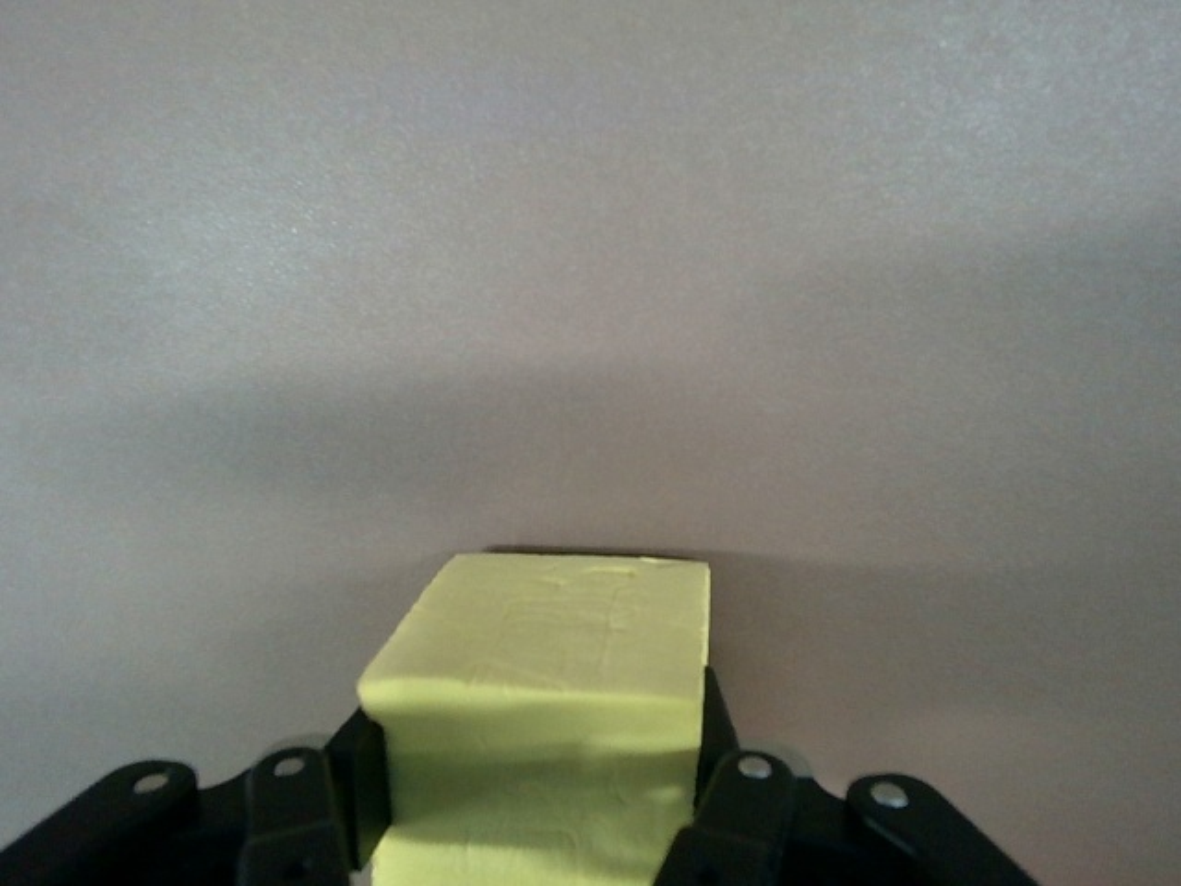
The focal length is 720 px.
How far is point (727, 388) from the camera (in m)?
0.164
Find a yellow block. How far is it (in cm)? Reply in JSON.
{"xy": [536, 687], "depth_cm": 12.1}
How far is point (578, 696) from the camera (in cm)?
12.0
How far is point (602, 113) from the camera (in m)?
0.153
